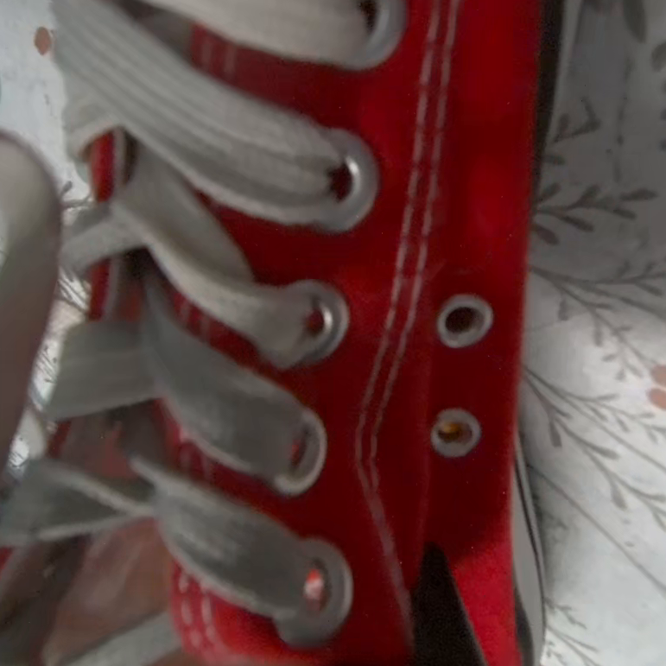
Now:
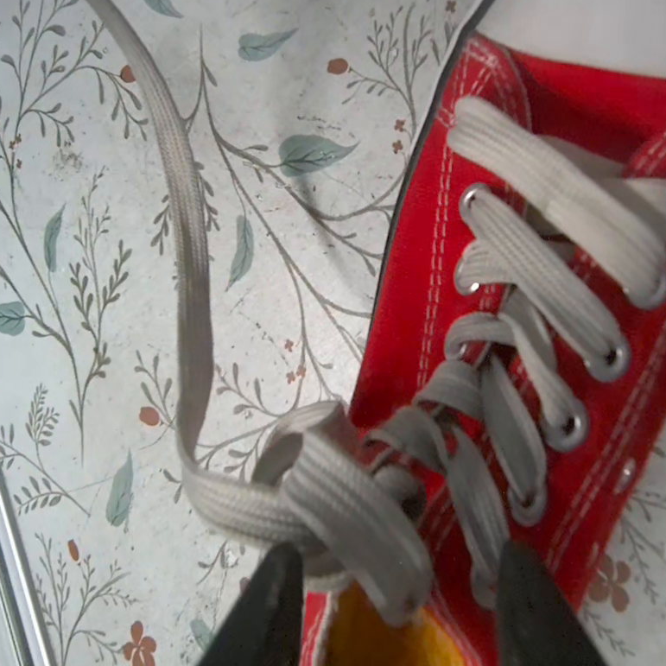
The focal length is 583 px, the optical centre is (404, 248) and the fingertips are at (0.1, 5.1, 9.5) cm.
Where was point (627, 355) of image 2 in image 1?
[367, 164]
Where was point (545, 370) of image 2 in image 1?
[215, 275]
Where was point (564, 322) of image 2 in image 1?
[217, 171]
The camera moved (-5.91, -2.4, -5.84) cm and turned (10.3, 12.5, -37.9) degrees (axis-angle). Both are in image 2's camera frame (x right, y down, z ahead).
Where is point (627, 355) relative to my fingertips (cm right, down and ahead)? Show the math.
In image 1: (367, 164)
Lens distortion: small
Without the rotation = (367, 164) rotated by (-10.3, -12.5, 37.9) degrees = (273, 215)
Disparity in x = 273 − 627 = -354 px
Pixels from centre = 273 − 404 = -131 px
Depth = (focal length × move right − pixels from centre × move ahead) ÷ disparity = (583 × (-5.91) − (-131) × (-5.84)) ÷ (-354) = (-3445.53 − 765.04) ÷ (-354) = -4210.57 ÷ (-354) = 11.9 cm
Right of the camera ≈ 4.6 cm
Down from the camera ≈ 2.0 cm
From the fingertips = (right, down, depth) − fingertips = (4.6, 2.0, 11.9) − (0.1, 5.1, 9.5) = (4.5, -3.1, 2.4) cm
Between the fingers? no
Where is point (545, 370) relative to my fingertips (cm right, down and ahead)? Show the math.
In image 1: (215, 275)
Lens distortion: small
Without the rotation = (215, 275) rotated by (-10.3, -12.5, 37.9) degrees = (61, 202)
Disparity in x = 61 − 545 = -484 px
Pixels from centre = 61 − 404 = -343 px
Depth = (focal length × move right − pixels from centre × move ahead) ÷ disparity = (583 × (-5.91) − (-343) × (-5.84)) ÷ (-484) = (-3445.53 − 2003.12) ÷ (-484) = -5448.65 ÷ (-484) = 11.3 cm
Right of the camera ≈ 2.7 cm
Down from the camera ≈ 2.2 cm
From the fingertips = (right, down, depth) − fingertips = (2.7, 2.2, 11.3) − (0.1, 5.1, 9.5) = (2.6, -2.9, 1.8) cm
Between the fingers? no
